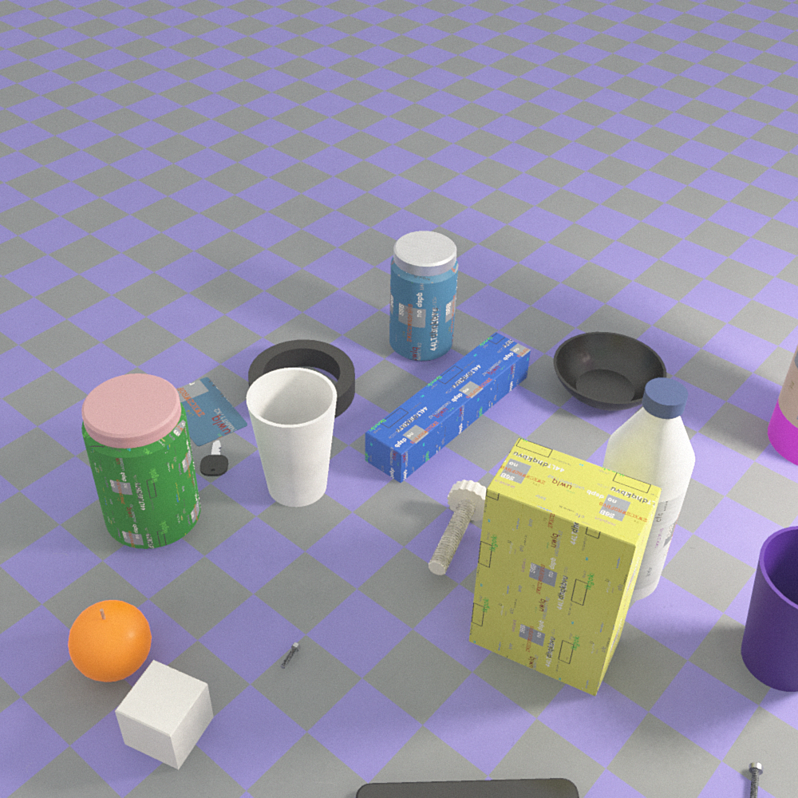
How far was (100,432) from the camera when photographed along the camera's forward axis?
2.543ft

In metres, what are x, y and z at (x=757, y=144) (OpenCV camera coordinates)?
(0.502, -0.356, 1.426)

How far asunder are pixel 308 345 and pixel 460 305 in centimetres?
19.4

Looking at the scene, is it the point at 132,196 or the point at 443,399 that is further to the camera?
the point at 132,196

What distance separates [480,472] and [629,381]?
203mm

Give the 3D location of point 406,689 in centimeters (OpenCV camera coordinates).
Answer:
(0.6, 21.9, 76.5)

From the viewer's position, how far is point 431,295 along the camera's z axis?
3.258ft

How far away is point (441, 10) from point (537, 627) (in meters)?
1.327

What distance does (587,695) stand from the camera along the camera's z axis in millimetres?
765

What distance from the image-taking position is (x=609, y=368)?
1045 mm

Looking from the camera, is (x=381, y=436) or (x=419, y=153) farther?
(x=419, y=153)

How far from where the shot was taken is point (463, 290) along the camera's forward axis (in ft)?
3.772

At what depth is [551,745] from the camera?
2.407ft

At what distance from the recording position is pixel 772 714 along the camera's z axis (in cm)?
75.6

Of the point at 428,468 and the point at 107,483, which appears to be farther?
the point at 428,468

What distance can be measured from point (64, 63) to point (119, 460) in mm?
1021

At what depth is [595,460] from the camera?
3.124 feet
